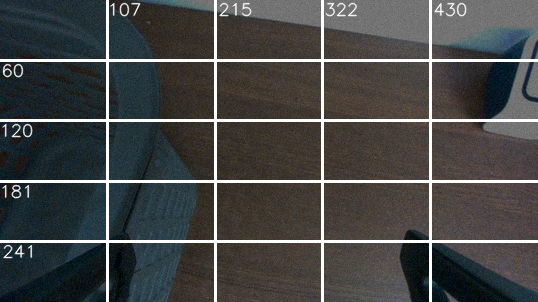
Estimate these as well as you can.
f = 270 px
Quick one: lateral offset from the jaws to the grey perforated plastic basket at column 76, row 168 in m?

Should be 0.27 m left.

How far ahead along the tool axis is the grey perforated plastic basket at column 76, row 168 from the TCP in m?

0.26 m.

